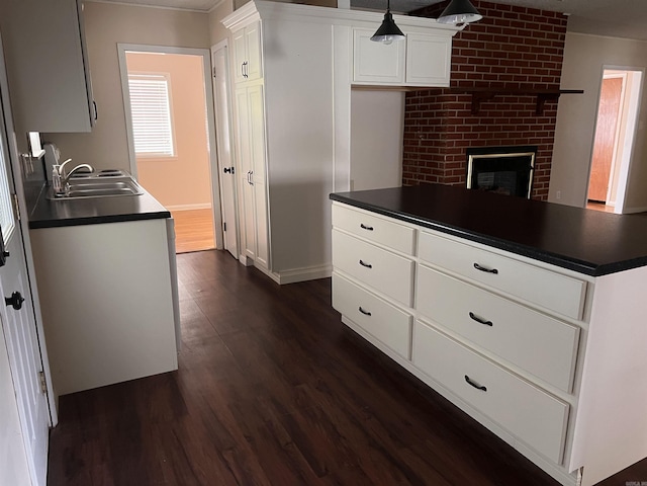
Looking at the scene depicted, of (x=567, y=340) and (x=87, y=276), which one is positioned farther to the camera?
(x=87, y=276)

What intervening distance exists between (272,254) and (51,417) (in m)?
2.07

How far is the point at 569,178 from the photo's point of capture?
19.6ft

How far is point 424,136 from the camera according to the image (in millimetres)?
4742

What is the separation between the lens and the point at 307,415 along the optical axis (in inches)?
84.6

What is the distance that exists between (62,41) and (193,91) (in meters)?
4.94

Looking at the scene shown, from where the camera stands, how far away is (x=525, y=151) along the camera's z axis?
198 inches

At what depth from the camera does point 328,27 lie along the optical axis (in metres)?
3.63

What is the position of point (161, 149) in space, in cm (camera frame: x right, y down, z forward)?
(-241, -139, 691)

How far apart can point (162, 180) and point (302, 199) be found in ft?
12.5

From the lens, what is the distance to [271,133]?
3643 millimetres

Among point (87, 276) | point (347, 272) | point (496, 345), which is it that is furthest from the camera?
point (347, 272)

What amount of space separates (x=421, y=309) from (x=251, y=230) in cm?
237

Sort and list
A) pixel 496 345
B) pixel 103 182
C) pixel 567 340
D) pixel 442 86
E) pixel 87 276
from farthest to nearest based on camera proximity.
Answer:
1. pixel 442 86
2. pixel 103 182
3. pixel 87 276
4. pixel 496 345
5. pixel 567 340

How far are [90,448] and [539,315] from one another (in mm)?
1847

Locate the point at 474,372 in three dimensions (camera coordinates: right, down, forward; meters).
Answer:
(0.64, 0.55, 1.97)

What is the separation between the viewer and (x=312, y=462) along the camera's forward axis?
72.9 inches

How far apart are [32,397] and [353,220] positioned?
176cm

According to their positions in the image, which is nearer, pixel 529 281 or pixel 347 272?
pixel 529 281

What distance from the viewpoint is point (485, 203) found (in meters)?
2.54

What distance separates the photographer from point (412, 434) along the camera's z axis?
2012mm

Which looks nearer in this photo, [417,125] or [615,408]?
[615,408]

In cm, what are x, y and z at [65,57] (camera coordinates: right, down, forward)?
(-126, -91, 228)
